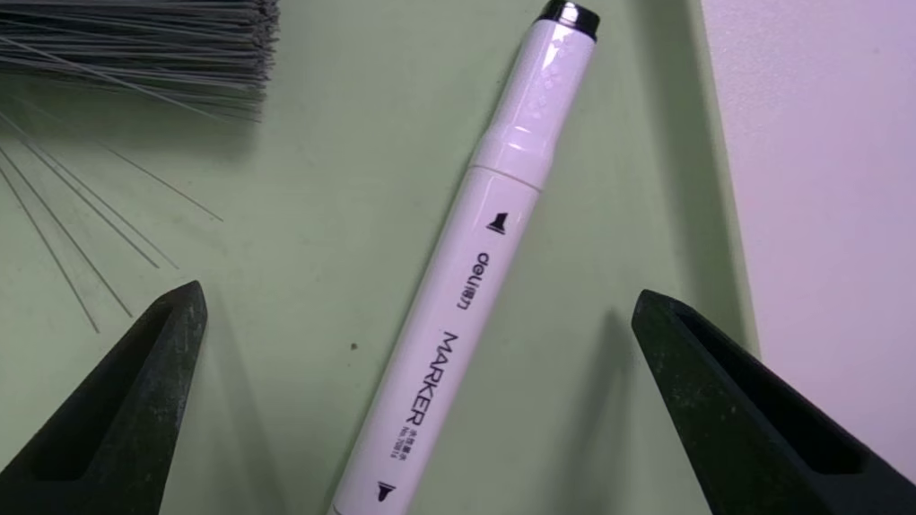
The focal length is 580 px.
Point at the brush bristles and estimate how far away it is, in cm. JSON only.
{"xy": [94, 39], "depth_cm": 9.8}
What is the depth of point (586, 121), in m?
0.13
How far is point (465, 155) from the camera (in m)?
0.13
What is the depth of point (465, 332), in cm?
11.9
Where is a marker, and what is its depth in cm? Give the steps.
Position in the image: (453, 327)
Edges: (410, 306), (480, 335)
Size in pixels = √((480 − 410)² + (335 − 306)²) = 76 px
Real size ≈ 1.6 cm
Depth = focal length × real size / size in pixels = 580 × 1.6 / 76 = 12.2 cm
